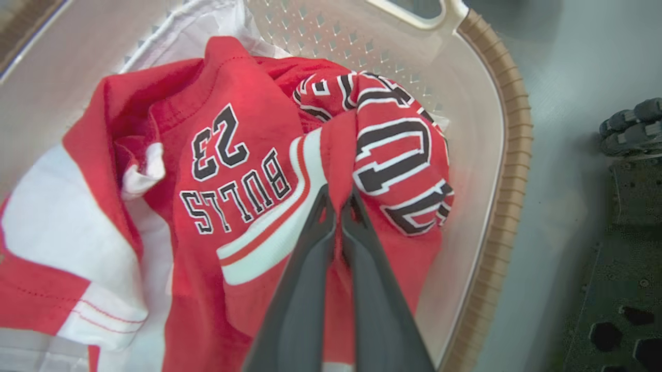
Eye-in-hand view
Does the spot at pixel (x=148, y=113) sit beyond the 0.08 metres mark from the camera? Yes
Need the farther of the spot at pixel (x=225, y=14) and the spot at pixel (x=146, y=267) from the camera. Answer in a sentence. I'd go with the spot at pixel (x=225, y=14).
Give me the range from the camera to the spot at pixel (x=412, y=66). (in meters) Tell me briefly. Roughly 0.167 metres from the viewpoint.
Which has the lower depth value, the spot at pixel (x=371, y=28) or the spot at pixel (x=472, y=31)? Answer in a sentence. Pretty sure it's the spot at pixel (x=472, y=31).
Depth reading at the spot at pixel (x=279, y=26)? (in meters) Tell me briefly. About 0.187 metres.
